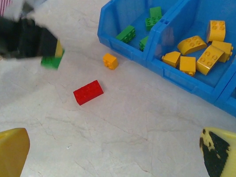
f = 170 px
How far is the red brick near (87,92) beyond where the jaws currently end, along the gripper axis? -> ~27.0 cm
what's the side-to-side gap from the fingers to the red brick near (87,92) -> Left by 5.7 cm
distance from fingertips to the small orange brick near (110,60)? -> ~33.8 cm
